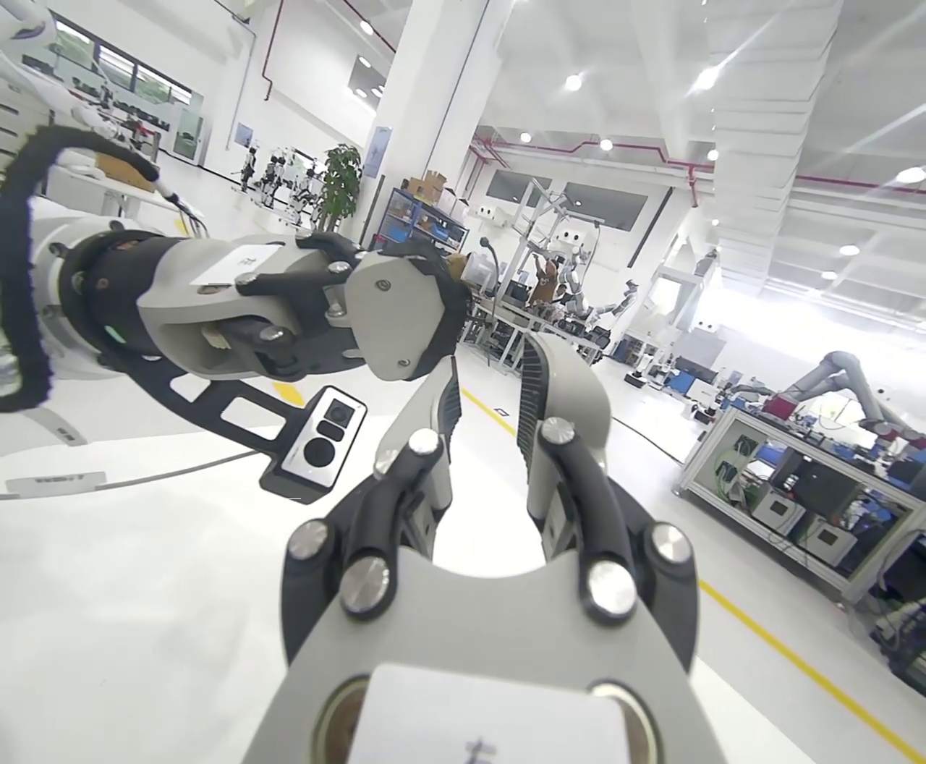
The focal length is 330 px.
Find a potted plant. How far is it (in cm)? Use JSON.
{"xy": [342, 173], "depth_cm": 495.3}
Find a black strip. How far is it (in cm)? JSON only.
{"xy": [651, 226], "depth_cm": 644.5}
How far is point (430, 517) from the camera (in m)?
0.08
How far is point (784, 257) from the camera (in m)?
5.69
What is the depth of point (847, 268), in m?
4.91
